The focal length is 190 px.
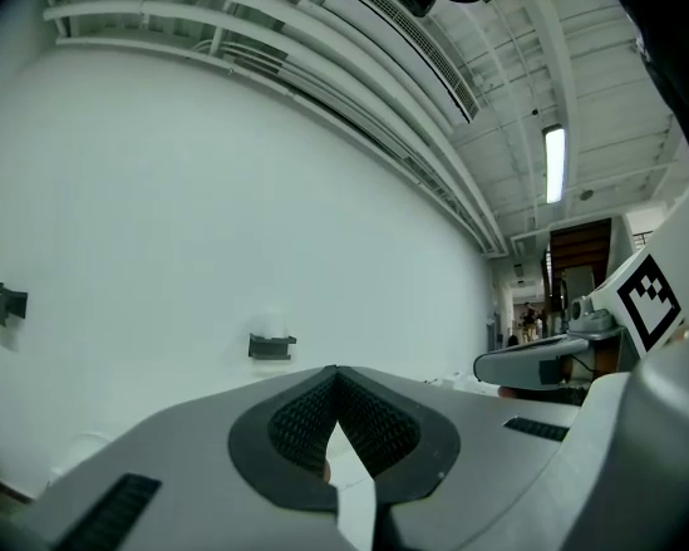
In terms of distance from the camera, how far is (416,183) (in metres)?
1.90

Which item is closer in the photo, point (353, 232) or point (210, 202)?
point (210, 202)

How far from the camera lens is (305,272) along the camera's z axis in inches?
36.22

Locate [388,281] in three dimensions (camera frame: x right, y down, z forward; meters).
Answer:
(0.311, 0.044, 1.321)

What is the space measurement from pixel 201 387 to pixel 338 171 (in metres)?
1.39

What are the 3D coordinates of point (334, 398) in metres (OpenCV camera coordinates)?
(-0.005, 0.069, 0.094)

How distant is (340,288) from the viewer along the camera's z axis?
3.428 feet

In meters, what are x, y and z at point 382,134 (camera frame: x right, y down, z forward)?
(0.327, -1.190, 1.385)

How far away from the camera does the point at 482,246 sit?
292.3 cm

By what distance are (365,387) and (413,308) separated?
4.978 feet

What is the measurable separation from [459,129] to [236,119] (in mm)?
2110

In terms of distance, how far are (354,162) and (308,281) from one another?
3.286 ft

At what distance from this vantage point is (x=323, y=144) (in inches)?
44.79

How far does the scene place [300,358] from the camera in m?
0.83

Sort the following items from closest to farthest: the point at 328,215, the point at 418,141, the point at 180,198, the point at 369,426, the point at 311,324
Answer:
the point at 369,426 < the point at 180,198 < the point at 311,324 < the point at 328,215 < the point at 418,141

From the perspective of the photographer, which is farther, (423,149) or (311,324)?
(423,149)

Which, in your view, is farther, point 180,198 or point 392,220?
point 392,220

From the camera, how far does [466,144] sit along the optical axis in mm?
1722

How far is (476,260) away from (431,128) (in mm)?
2602

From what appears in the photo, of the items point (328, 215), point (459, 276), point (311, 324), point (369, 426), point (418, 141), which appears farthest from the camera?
point (459, 276)

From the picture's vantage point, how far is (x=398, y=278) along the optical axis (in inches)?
55.28

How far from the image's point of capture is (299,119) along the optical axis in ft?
3.43

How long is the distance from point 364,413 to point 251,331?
0.76m
